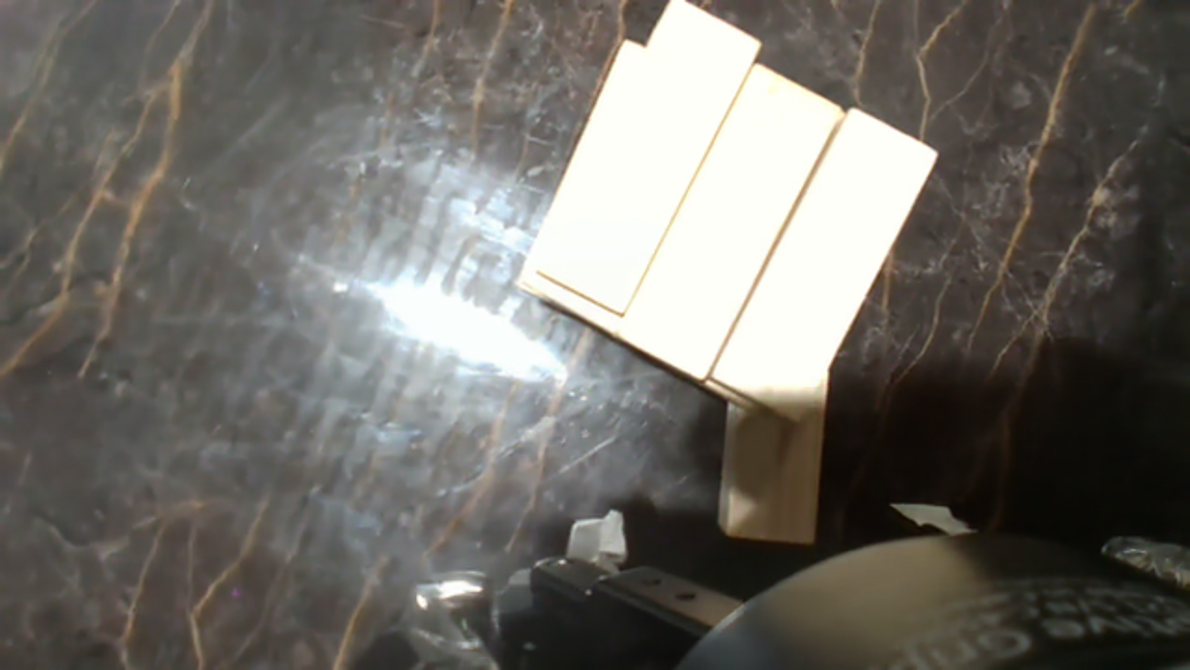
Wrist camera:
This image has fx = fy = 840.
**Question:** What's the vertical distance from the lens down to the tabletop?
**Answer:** It's 276 mm up.

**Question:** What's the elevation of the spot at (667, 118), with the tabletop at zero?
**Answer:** Its height is 70 mm.

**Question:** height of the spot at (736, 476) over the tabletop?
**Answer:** It's 41 mm up.

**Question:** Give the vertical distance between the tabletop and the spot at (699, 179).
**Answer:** It's 70 mm up.

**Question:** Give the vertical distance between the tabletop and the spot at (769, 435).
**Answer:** Its height is 42 mm.

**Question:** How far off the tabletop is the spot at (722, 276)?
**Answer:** Its height is 69 mm.

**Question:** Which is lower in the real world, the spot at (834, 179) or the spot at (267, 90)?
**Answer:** The spot at (267, 90) is lower.

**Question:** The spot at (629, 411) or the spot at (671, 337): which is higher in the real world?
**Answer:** It's the spot at (671, 337).

